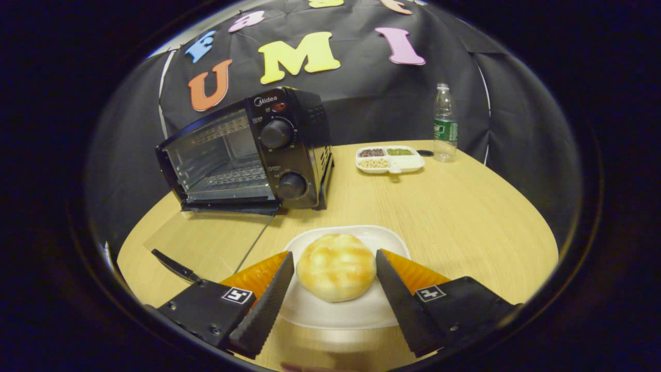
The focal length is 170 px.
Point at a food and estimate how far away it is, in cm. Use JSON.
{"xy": [370, 163], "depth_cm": 37.8}
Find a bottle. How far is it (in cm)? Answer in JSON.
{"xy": [446, 125], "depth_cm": 29.3}
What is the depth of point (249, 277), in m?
0.094
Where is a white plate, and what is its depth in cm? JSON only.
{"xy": [403, 163], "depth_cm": 34.7}
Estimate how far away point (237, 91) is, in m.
0.553
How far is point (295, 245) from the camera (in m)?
0.200
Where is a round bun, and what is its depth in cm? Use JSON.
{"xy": [336, 266], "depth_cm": 12.1}
